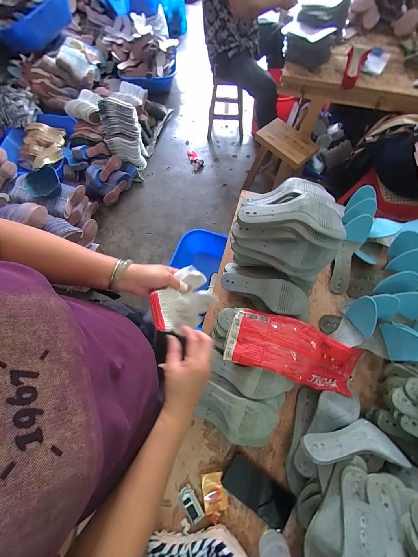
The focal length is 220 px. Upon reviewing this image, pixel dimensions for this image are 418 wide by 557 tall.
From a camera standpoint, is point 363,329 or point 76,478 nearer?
point 76,478

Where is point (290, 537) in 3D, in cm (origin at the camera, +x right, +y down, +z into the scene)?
(18.8, 59.5, 51.2)

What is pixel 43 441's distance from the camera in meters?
0.15

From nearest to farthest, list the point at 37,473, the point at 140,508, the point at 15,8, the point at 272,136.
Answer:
the point at 37,473 → the point at 140,508 → the point at 272,136 → the point at 15,8

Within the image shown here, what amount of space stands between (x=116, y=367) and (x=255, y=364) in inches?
12.94

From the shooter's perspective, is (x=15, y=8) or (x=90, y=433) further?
(x=15, y=8)

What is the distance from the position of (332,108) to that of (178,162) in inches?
49.59

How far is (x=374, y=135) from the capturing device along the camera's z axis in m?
1.09

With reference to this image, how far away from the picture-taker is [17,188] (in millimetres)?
1389

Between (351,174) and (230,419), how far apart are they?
1.42 meters

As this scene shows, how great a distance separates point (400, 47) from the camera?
113.0cm

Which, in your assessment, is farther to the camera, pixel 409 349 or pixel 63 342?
pixel 409 349

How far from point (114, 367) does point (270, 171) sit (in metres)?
1.65

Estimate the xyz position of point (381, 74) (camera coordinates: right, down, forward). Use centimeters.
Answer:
(83.4, -98.8, 107.5)

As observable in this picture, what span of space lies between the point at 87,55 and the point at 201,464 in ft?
8.98

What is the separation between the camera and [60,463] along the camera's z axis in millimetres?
152

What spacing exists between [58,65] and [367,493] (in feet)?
9.28

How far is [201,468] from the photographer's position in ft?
1.80

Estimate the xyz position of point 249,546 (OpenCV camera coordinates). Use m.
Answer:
(0.092, 0.607, 0.503)

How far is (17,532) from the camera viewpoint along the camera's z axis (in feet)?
0.42

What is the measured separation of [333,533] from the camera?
0.40 metres

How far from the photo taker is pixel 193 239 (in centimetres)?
143.0

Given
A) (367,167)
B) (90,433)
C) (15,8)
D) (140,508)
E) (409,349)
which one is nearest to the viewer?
(90,433)
